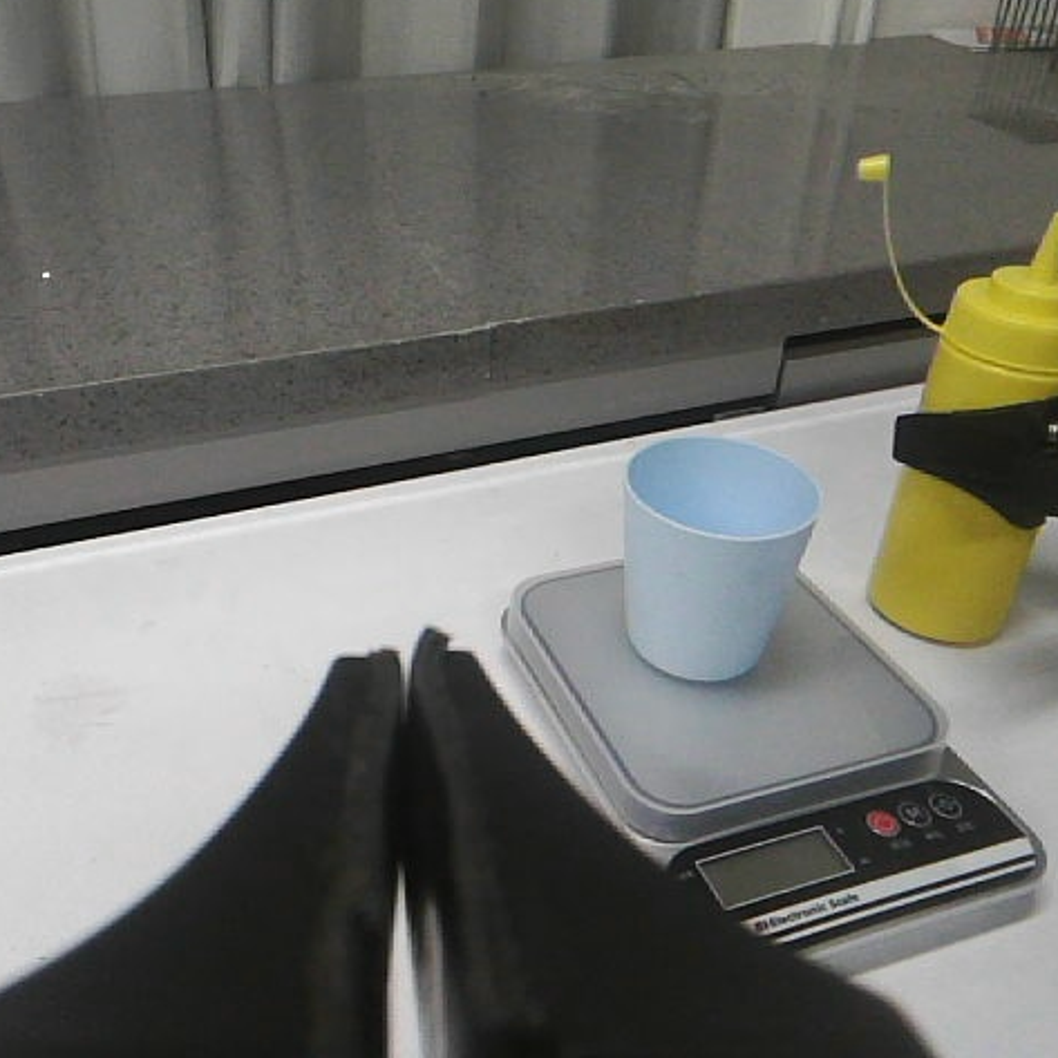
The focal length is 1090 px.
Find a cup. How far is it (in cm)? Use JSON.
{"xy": [721, 511], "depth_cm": 46.7}
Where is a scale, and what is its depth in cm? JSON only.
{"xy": [799, 795], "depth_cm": 41.8}
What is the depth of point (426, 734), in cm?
10.3
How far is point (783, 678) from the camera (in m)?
0.46
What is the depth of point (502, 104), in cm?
105.8
